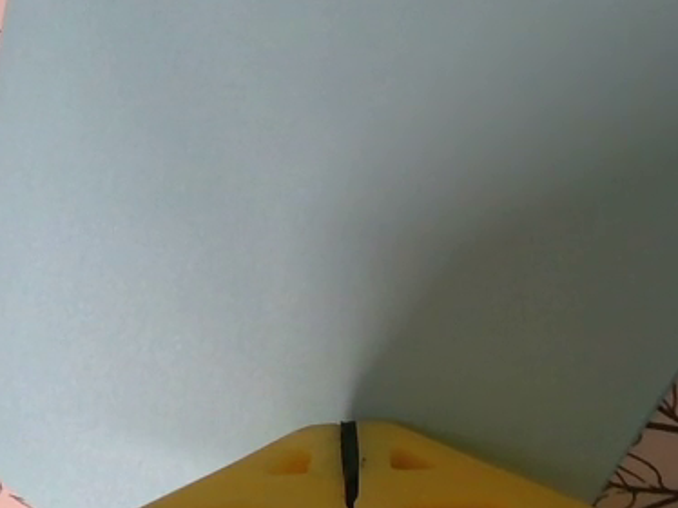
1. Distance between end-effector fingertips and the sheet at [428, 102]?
That's about 49 millimeters.
